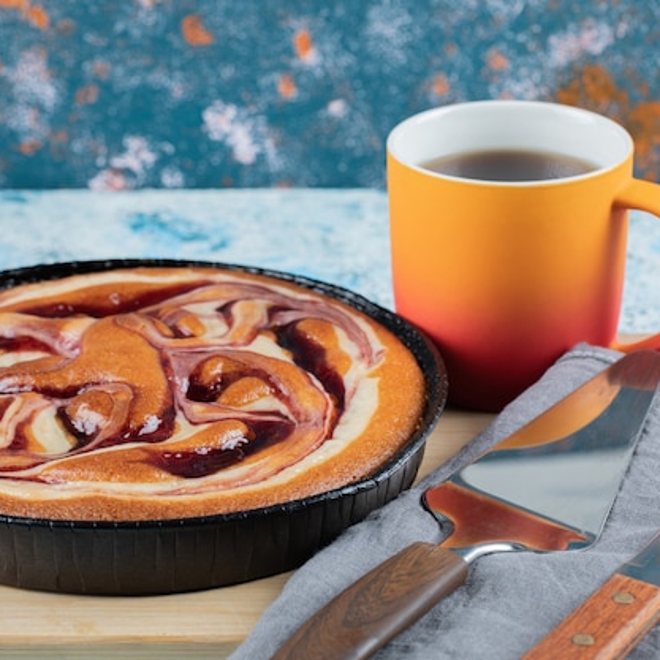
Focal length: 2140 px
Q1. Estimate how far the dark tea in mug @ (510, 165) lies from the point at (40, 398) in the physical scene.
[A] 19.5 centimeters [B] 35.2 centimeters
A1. A

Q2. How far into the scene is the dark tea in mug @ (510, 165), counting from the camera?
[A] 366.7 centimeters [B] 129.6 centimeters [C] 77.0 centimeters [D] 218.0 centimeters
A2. C

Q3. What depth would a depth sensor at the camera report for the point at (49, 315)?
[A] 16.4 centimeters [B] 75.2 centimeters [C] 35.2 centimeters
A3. B

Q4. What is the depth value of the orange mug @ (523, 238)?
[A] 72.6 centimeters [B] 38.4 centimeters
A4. A

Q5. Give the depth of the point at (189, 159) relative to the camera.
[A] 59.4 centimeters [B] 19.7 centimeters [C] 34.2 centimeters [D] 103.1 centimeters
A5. D

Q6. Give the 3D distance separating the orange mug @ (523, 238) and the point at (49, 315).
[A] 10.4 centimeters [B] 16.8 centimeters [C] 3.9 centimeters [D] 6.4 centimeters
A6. B

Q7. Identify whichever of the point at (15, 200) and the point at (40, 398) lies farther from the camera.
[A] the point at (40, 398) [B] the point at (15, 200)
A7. B

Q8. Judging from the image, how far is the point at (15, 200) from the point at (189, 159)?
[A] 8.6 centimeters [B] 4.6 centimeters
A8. A

